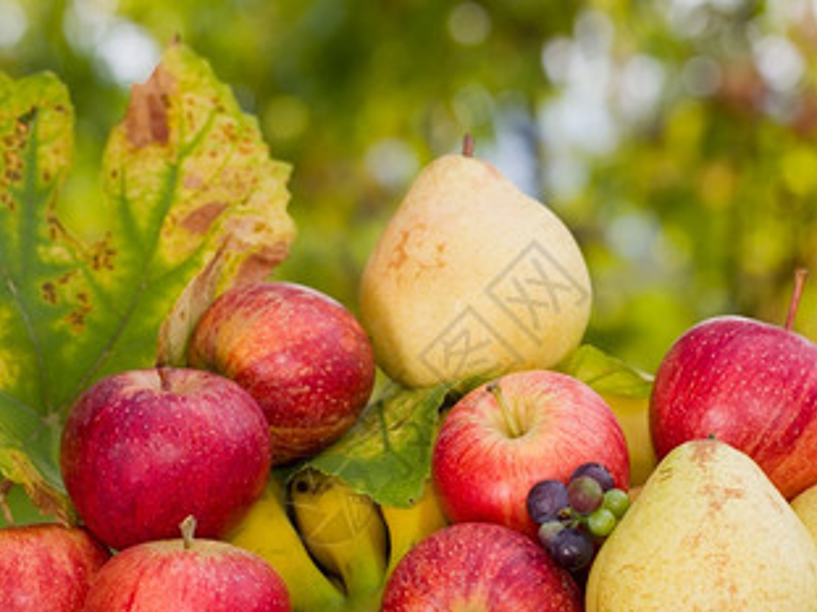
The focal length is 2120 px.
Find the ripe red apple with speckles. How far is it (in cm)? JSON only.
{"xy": [757, 397], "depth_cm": 75.8}
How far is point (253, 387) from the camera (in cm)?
78.0
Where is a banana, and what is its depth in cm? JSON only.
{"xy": [334, 576], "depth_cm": 81.0}
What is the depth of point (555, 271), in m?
0.830
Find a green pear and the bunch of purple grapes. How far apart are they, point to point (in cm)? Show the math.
Green pear: pixel (710, 594), depth ≈ 68.9 cm
Bunch of purple grapes: pixel (576, 513), depth ≈ 72.5 cm
Difference in the image plane ≈ 4.8 cm
Depth difference = 72.5 − 68.9 = 3.6 cm
Total distance = √(difference in the image plane² + depth difference²) = √(4.8² + 3.6²) = 6.0 cm
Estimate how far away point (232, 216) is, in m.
0.863
